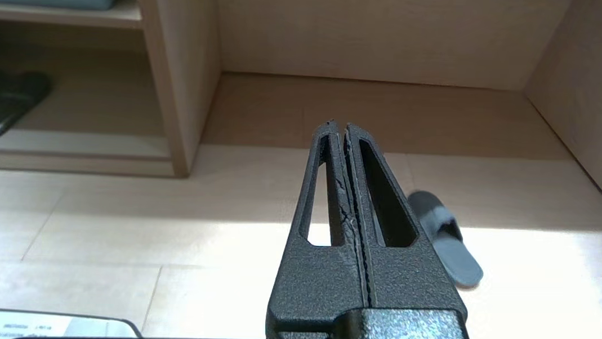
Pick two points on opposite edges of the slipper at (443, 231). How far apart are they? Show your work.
Real size ≈ 25.6 cm
Edge pixels: (421, 191), (473, 286)
Apparent size = √((473 - 421)² + (286 - 191)²) = 108 px
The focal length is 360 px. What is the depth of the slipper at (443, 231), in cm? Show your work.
Depth = focal length · real size / apparent size = 360 · 25.6 / 108 = 85.3 cm
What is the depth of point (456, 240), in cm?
86.8
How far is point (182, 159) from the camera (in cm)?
91.3
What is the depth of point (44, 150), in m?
0.886
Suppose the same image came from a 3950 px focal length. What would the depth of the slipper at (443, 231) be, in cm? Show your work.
Depth = focal length · real size / apparent size = 3950 · 25.6 / 108 = 936.3 cm
